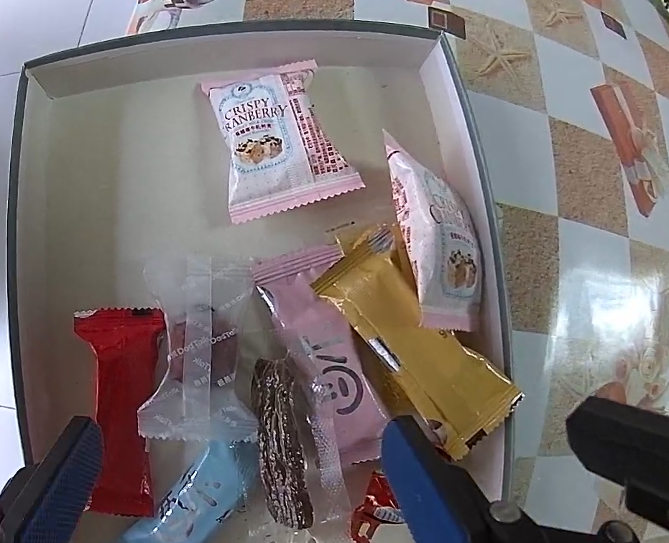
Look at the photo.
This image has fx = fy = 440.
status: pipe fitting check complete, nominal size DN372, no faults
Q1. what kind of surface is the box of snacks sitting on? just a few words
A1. a shiny checkered surface

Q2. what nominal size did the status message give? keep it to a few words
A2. nominal size DN372

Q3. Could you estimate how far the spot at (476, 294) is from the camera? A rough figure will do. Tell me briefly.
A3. The z-distance from the camera to the spot at (476, 294) is 19 centimeters.

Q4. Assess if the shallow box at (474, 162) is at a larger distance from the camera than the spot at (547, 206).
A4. No

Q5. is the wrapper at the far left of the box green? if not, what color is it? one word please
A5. red

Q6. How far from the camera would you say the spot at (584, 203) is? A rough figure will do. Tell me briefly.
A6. From the lens, the spot at (584, 203) is about 24 centimeters away.

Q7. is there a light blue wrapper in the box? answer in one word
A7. yes

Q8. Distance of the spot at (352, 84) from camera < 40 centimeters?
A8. Yes

